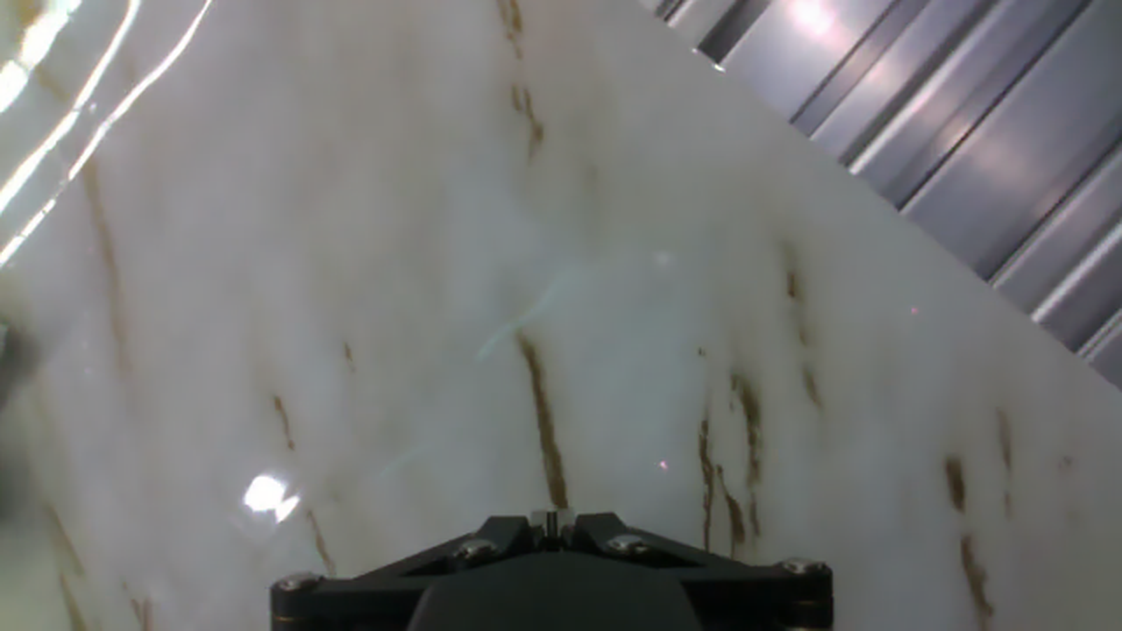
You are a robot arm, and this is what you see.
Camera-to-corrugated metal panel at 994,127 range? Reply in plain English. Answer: That's 27 cm.
